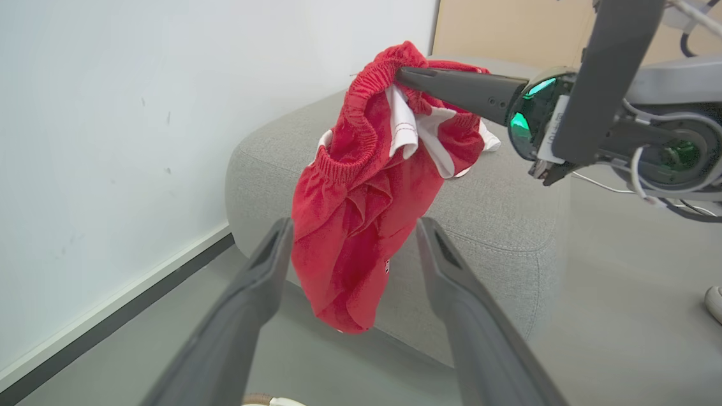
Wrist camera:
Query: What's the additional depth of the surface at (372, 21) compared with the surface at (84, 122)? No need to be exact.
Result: 0.55 m
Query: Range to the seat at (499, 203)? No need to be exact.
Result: 0.40 m
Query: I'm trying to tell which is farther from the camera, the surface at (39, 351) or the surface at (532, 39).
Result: the surface at (532, 39)
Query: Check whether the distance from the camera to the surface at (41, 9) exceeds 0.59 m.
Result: no
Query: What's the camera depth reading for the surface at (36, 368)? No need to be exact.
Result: 0.45 m
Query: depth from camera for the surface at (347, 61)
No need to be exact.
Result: 0.93 m
